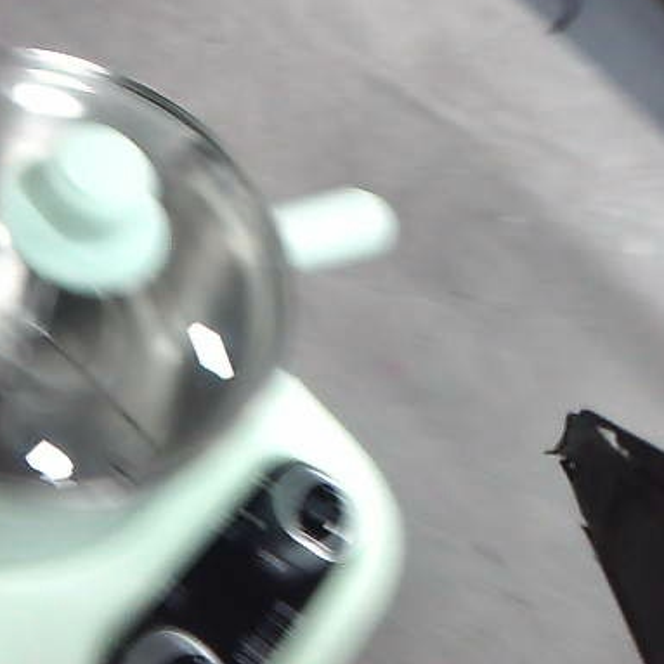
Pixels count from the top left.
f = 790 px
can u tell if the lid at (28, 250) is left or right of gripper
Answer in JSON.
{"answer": "left"}

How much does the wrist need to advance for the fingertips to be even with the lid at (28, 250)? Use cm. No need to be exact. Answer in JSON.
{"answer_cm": 11}

